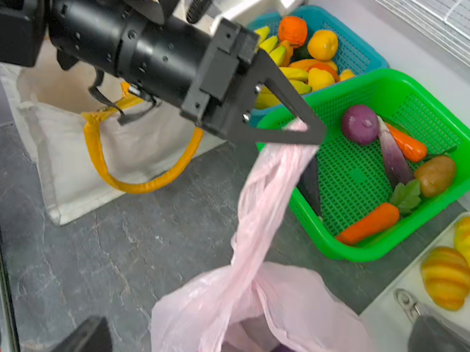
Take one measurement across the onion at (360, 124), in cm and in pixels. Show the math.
True size ≈ 7.1 cm
Edge pixels: (360, 105), (360, 144)
Size in pixels = 144 - 105 = 39 px
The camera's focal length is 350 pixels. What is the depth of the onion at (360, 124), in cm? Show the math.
Depth = focal length × true size / size in pixels = 350 × 7.1 / 39 = 63.7 cm
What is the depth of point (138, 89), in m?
0.25
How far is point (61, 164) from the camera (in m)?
0.47
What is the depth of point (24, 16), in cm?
20.2
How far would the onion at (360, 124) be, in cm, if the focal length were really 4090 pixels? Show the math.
Depth = focal length × true size / size in pixels = 4090 × 7.1 / 39 = 744.6 cm
